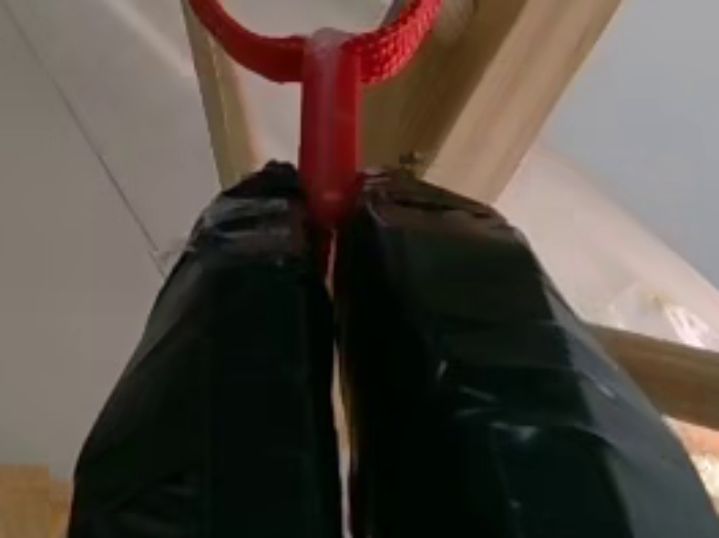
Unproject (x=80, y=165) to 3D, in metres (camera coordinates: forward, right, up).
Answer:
(0.400, -0.106, 0.039)

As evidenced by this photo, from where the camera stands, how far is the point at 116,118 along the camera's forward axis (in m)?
0.442

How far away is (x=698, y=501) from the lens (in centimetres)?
6.8

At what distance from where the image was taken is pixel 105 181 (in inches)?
15.74

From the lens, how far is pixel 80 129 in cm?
42.1

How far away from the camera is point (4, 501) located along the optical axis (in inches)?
9.78

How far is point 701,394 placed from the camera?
0.556 feet

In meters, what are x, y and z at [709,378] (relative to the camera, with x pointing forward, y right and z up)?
(0.168, 0.050, -0.015)

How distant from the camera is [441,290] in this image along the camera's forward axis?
0.075 m

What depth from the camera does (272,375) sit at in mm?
66

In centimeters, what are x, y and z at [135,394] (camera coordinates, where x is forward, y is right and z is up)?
(6.8, -1.4, -0.8)

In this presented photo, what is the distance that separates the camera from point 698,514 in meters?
0.068
